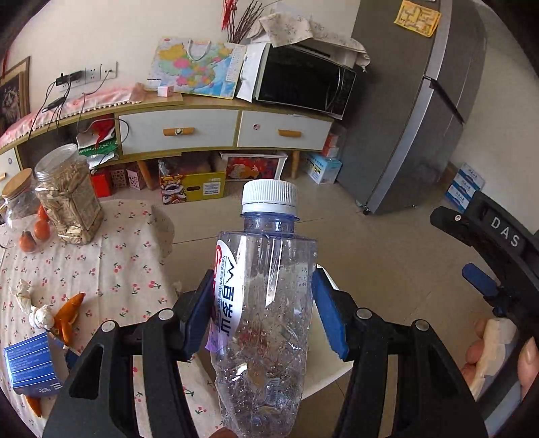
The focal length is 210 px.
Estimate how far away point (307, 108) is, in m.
0.85
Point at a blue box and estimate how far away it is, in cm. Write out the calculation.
Location: (322, 169)
Edges: (315, 182), (323, 156)
Size in the image = sqrt((323 - 315)^2 + (182 - 156)^2) = 27 px
Real size ≈ 15.9 cm
Depth = focal length * real size / size in the image = 210 * 15.9 / 27 = 123.7 cm
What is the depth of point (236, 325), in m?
0.09
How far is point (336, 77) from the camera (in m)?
0.71
